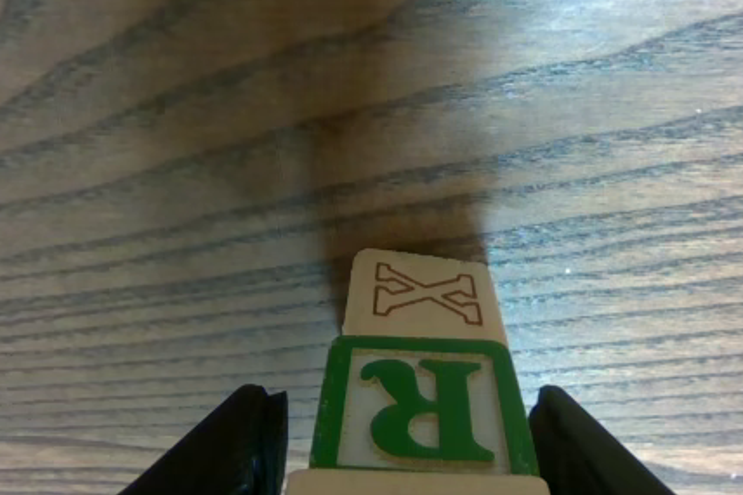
side offset from the jaws to the stray cube at (x=419, y=296): 0.6 cm to the right
the stray cube at (x=419, y=296) approach depth from the gripper tips: 2.0 cm
